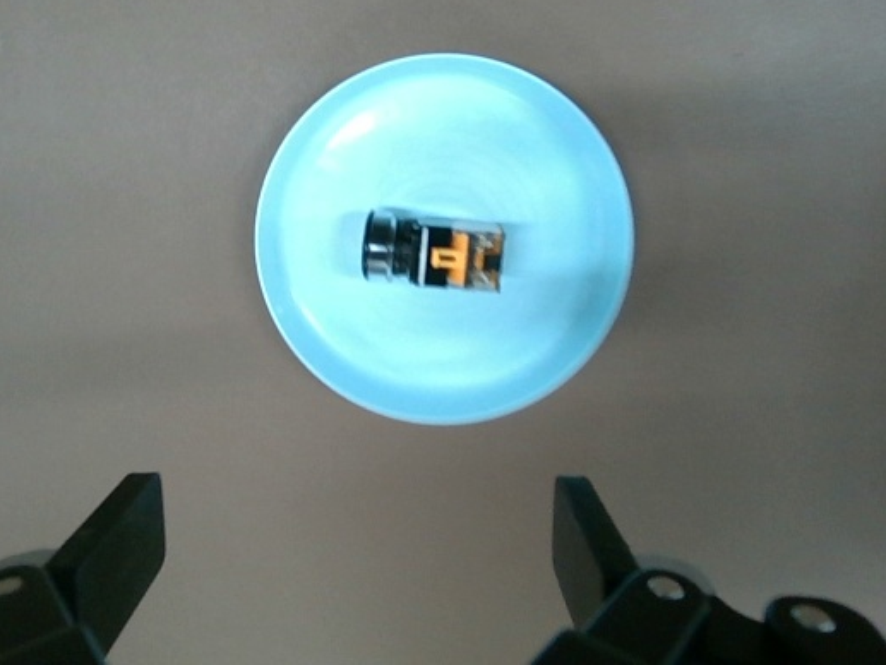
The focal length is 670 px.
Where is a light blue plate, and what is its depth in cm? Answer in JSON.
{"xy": [434, 134], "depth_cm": 32.7}
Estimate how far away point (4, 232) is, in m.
0.355
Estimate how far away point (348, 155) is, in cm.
33.0
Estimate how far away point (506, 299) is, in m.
0.346
